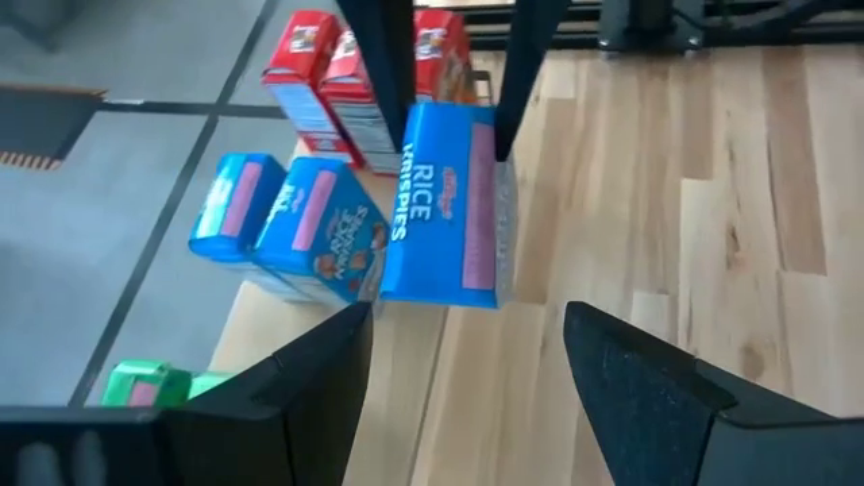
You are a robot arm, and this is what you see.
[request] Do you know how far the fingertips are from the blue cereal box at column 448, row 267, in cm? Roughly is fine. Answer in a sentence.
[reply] It measures 4 cm.
